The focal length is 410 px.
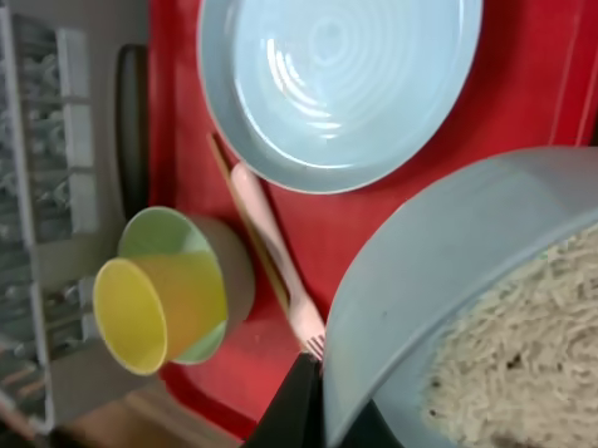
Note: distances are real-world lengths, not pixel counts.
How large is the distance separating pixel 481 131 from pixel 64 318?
32.9cm

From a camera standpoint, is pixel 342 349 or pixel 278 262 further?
pixel 278 262

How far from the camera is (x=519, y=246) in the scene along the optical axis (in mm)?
62

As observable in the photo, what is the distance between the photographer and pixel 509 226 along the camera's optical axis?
6.9 centimetres

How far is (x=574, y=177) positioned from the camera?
0.07m

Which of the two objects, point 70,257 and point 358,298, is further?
point 70,257

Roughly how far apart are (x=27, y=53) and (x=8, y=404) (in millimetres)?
301

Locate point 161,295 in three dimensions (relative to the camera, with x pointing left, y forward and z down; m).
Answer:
(0.082, 0.249, 0.043)

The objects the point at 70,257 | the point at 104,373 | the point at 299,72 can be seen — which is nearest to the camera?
the point at 299,72

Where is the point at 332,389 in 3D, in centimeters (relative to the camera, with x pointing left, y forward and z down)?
(-0.6, 7.4, 3.0)

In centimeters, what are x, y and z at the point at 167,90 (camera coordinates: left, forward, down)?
(10.4, 33.1, -10.6)

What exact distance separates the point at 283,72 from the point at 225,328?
179mm

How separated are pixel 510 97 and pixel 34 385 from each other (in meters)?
0.46

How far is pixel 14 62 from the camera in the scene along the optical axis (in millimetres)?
274

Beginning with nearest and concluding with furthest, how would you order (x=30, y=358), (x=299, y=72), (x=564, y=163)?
1. (x=564, y=163)
2. (x=299, y=72)
3. (x=30, y=358)

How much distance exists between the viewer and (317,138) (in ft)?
0.87

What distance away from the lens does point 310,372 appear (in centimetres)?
8.1

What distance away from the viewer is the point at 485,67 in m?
0.21

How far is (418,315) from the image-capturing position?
2.66 inches

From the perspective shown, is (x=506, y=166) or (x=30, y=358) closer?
(x=506, y=166)

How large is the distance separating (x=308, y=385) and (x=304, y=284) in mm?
219

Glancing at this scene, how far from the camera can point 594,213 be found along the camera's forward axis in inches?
2.27

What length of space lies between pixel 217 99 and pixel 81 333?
221 millimetres
